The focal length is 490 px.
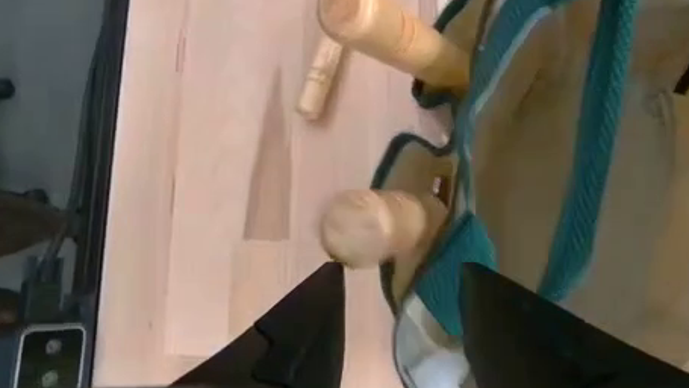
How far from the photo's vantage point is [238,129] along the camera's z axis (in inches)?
12.85

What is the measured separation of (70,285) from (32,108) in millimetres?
1440

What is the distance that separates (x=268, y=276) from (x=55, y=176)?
137.3 centimetres

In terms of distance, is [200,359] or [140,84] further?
[140,84]

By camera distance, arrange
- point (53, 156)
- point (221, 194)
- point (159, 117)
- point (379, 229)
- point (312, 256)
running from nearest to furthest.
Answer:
point (379, 229)
point (312, 256)
point (221, 194)
point (159, 117)
point (53, 156)

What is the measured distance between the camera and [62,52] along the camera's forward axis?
1514mm

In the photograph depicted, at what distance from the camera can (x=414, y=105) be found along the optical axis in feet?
0.973

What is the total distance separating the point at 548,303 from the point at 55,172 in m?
1.603

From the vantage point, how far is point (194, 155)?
1.087 ft

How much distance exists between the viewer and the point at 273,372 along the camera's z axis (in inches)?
2.38

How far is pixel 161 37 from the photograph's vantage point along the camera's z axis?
35.8 centimetres

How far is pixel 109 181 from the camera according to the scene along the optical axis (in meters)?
0.346

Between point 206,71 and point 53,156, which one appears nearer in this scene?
point 206,71

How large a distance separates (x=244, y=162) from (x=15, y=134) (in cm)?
150.7

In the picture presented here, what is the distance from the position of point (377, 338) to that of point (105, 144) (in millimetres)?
234

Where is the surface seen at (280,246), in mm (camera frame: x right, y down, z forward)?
(-38, 32, 302)

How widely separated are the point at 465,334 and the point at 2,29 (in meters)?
1.960

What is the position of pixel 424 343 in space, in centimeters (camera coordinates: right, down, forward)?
(2.0, 3.7, 12.1)

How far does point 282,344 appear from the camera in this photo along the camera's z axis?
2.67 inches

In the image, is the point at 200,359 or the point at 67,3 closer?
the point at 200,359

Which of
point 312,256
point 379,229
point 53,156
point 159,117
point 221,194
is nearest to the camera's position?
point 379,229

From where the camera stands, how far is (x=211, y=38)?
34.6cm

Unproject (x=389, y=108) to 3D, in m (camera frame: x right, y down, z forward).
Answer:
(0.028, -0.052, 0.300)
